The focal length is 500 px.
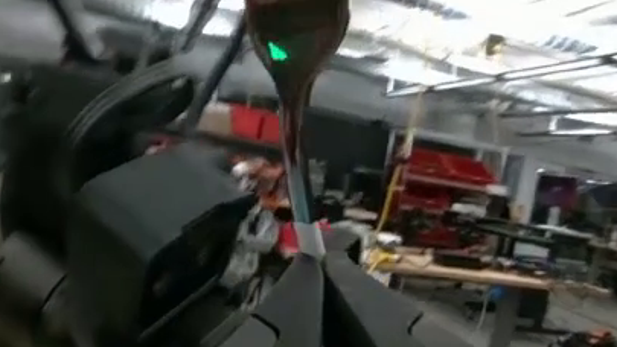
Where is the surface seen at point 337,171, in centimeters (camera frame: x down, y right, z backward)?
(-2.0, 27.0, -483.8)

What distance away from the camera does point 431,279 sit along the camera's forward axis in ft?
7.682

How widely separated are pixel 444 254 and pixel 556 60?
3392mm

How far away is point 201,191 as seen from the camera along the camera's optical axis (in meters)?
0.167

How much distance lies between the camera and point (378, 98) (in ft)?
17.469

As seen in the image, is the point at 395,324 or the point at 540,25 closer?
the point at 395,324

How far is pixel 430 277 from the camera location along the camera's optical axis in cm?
234.1

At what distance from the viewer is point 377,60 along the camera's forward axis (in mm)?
5306

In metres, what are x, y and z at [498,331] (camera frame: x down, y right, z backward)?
(0.926, 1.110, -2.954)

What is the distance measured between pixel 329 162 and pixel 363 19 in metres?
1.391

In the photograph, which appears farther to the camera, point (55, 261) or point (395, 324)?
point (55, 261)

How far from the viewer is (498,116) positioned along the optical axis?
17.923ft

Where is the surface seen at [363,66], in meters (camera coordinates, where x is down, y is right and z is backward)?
(-1.125, 0.563, -5.281)

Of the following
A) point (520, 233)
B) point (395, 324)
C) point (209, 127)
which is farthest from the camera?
point (520, 233)

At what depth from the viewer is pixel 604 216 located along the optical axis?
5329mm

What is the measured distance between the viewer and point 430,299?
14.450 ft

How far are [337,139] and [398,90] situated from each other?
1.010m

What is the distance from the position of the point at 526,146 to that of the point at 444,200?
1.439 meters

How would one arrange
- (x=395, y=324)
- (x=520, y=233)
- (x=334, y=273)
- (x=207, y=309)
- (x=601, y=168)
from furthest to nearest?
(x=601, y=168), (x=520, y=233), (x=207, y=309), (x=334, y=273), (x=395, y=324)

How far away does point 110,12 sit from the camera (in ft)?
15.772

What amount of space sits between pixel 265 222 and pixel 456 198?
296.4cm

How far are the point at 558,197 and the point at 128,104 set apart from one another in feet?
17.811

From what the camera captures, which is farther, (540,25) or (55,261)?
(540,25)
